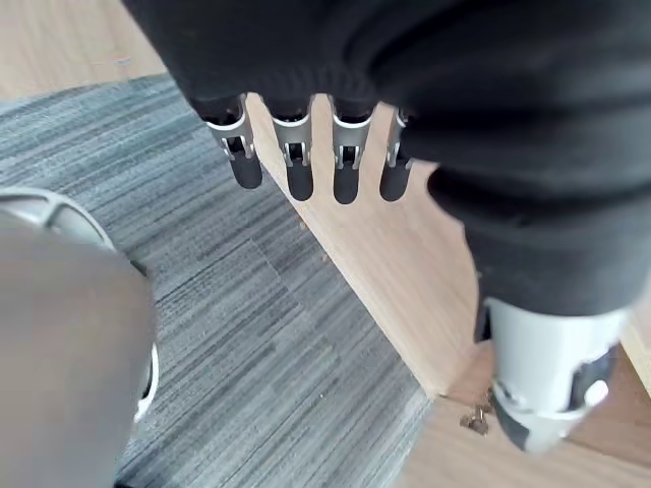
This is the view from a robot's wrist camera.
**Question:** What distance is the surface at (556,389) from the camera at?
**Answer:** 2.2 in

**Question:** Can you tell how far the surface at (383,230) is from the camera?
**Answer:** 26.1 in

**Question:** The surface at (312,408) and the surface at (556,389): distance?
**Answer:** 24.3 in

